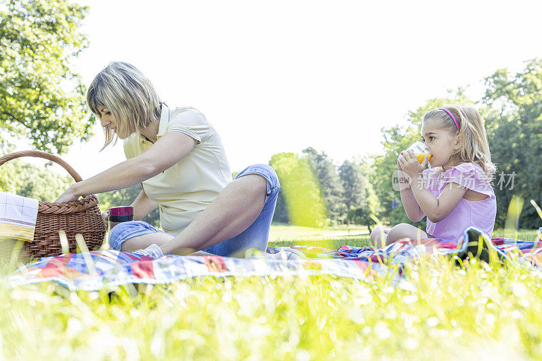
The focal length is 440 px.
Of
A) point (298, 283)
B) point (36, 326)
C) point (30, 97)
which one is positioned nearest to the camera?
point (36, 326)

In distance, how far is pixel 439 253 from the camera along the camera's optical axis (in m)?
1.69

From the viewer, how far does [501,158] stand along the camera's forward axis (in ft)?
62.3

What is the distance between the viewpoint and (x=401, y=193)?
2969 millimetres

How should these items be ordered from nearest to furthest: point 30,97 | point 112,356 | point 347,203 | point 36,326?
point 112,356, point 36,326, point 30,97, point 347,203

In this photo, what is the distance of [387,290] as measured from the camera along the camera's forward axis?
1.25m

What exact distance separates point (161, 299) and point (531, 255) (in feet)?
4.77

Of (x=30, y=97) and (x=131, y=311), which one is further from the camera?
(x=30, y=97)

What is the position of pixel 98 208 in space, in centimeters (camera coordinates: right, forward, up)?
(-96, 247, -16)

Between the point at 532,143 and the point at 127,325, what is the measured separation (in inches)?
812

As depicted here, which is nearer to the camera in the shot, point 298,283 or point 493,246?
point 298,283

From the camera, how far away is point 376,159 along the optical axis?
2600 cm

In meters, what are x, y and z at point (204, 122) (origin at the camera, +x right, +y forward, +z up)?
(-0.37, 2.43, 0.32)

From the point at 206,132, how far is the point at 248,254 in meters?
0.75

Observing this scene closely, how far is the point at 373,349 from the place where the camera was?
0.87 metres

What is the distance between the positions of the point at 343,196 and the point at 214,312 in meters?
40.2

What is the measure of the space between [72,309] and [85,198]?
1.46m

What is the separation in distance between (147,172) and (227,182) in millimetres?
559

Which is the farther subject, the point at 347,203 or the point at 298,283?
the point at 347,203

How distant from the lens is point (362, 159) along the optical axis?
43.1 metres

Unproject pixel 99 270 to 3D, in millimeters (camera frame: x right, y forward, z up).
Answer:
(-599, 1544, -314)

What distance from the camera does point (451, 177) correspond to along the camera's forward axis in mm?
2525

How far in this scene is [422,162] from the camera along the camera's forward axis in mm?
2650
